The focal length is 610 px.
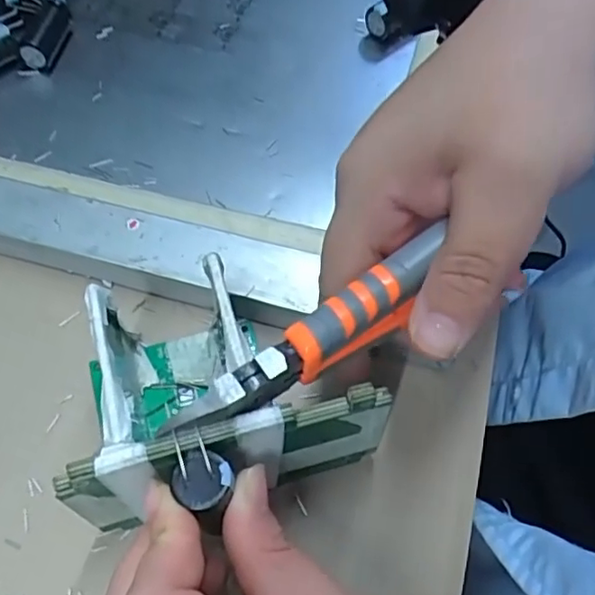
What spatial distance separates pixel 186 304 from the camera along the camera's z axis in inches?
10.87

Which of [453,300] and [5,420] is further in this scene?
[5,420]

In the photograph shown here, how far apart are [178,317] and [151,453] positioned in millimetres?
106

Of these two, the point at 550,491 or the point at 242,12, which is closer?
the point at 550,491

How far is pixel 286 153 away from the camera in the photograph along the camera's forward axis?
32.1cm

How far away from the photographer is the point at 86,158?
0.317m

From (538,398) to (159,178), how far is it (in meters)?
0.207

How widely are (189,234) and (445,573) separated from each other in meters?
0.172

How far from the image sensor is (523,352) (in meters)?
0.291

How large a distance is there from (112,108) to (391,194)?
0.692 ft

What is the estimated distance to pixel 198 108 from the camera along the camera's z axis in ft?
1.105

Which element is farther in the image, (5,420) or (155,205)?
(155,205)

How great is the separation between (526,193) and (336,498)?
0.135 meters

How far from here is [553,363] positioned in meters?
0.256

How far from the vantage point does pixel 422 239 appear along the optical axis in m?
0.186

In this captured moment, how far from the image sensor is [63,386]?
25.5cm

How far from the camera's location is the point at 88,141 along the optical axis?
0.323 m

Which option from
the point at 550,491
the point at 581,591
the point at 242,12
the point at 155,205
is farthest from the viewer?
the point at 242,12

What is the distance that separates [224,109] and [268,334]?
136 millimetres

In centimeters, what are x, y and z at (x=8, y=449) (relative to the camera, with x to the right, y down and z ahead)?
(-11.6, 6.1, 24.3)

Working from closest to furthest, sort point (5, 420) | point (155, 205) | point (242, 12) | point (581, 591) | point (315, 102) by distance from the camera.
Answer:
point (581, 591) → point (5, 420) → point (155, 205) → point (315, 102) → point (242, 12)

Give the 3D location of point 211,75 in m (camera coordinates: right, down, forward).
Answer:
(-0.048, -0.123, 0.349)

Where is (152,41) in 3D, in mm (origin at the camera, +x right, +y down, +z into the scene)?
(-83, -147, 363)
